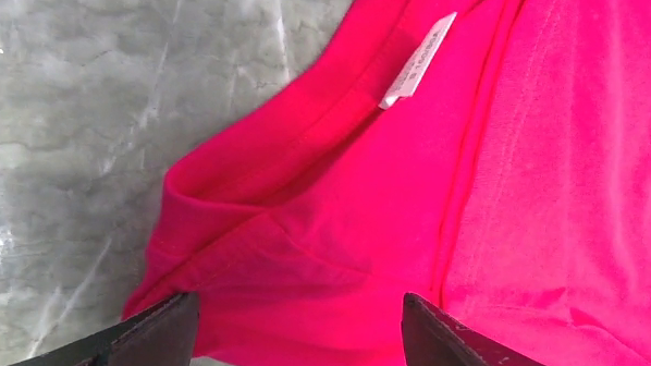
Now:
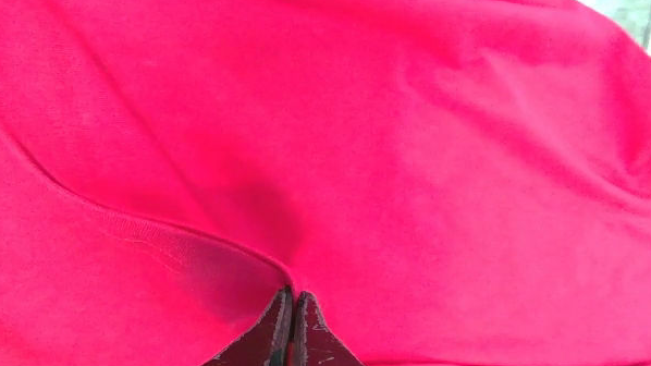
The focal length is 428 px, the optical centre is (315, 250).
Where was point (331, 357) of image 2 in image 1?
on the gripper
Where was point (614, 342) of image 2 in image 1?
out of view
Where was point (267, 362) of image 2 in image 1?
on the gripper
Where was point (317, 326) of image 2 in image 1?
on the gripper
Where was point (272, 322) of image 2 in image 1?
on the gripper
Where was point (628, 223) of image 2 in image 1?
out of view
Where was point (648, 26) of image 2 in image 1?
out of view
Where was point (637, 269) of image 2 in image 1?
out of view
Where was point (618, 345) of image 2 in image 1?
out of view
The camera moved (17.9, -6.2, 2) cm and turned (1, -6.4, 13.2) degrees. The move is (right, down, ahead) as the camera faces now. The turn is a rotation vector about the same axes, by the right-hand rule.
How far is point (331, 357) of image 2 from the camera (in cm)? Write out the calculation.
Match in image 1: it moves with the camera, so can't triangulate
Depth by eye ≈ 8.8 cm
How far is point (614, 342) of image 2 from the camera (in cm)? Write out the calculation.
Match in image 1: out of view, so can't triangulate
Depth by eye ≈ 37.4 cm
